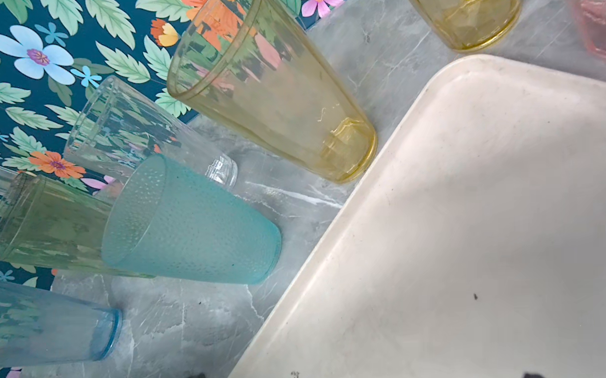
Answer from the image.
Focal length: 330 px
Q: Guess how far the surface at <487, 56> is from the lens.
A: 227mm
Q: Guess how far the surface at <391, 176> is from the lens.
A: 252mm
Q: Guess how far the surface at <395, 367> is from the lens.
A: 193mm
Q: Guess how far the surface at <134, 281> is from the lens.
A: 496mm
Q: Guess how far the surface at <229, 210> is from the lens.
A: 275mm
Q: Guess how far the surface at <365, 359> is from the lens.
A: 209mm
